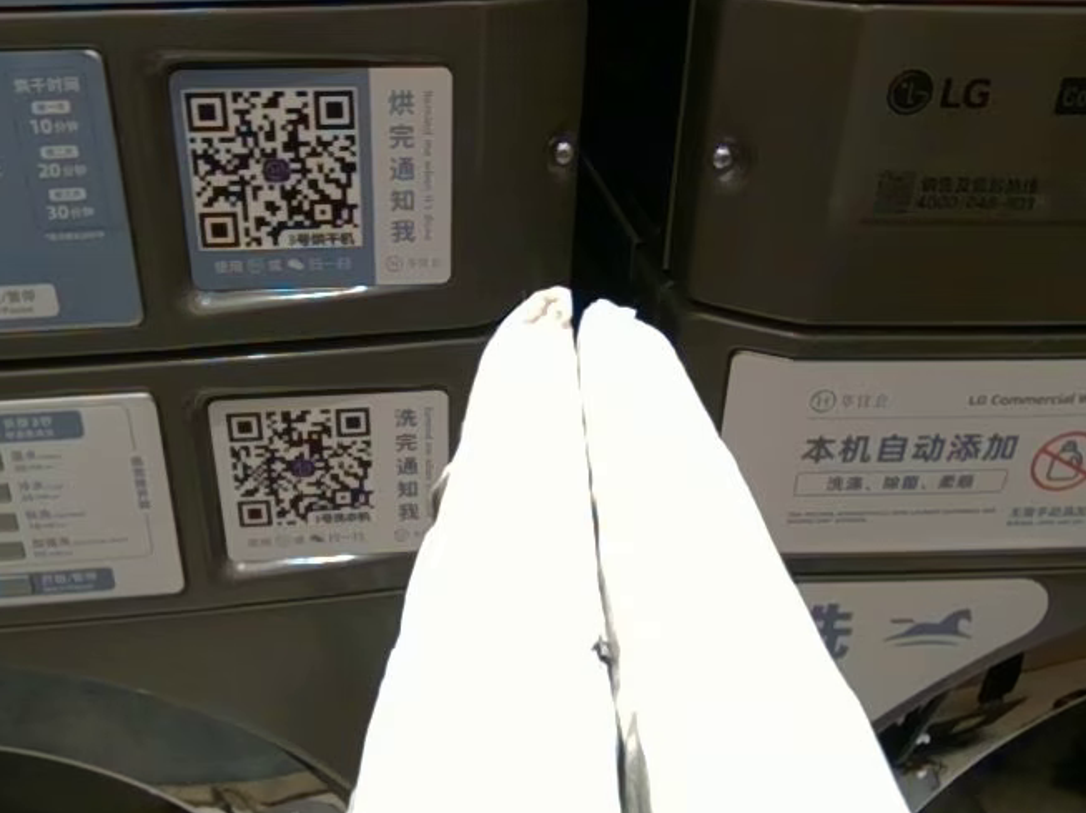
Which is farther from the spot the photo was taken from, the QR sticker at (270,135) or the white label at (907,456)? the white label
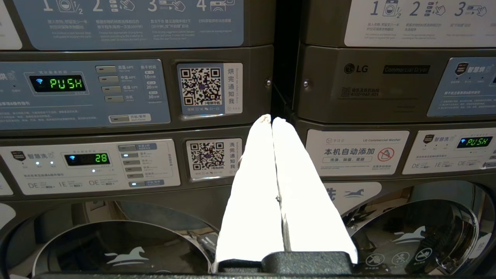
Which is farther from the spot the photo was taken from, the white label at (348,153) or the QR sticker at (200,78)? the white label
